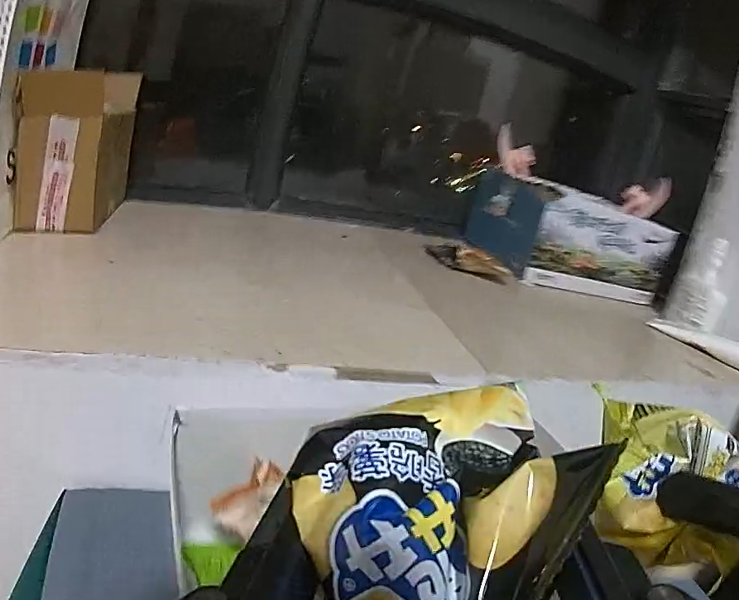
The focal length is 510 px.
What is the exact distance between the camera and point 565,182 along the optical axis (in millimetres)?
1015

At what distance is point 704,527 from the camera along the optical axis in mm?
151

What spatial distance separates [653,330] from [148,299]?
0.713 metres

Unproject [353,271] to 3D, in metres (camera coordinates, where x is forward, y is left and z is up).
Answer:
(0.650, 0.020, 0.036)

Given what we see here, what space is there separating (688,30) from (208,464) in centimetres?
121.5

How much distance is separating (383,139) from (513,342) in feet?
1.712

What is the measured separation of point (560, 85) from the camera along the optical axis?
3.071 feet

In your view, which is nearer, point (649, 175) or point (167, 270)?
point (167, 270)

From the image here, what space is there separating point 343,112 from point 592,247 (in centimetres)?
49.1

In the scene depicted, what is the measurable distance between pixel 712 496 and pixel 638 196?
2.694 feet

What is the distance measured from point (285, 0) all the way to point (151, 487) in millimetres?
776

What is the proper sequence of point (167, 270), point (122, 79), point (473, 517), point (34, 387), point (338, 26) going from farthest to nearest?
point (338, 26) > point (122, 79) > point (167, 270) > point (34, 387) > point (473, 517)

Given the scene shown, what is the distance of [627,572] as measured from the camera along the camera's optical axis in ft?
0.239

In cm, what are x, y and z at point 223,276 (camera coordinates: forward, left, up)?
(54.5, 16.0, 2.8)

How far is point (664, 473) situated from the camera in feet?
0.584

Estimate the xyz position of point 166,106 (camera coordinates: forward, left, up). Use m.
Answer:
(0.795, 0.358, 0.342)

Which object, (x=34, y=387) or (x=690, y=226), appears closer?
(x=34, y=387)

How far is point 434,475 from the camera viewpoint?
96 millimetres

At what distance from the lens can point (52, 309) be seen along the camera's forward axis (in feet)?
1.307

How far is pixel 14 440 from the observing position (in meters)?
0.345

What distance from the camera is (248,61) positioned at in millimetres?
800

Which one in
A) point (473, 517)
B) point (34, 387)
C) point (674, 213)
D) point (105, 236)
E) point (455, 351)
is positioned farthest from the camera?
point (674, 213)

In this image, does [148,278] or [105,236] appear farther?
[105,236]
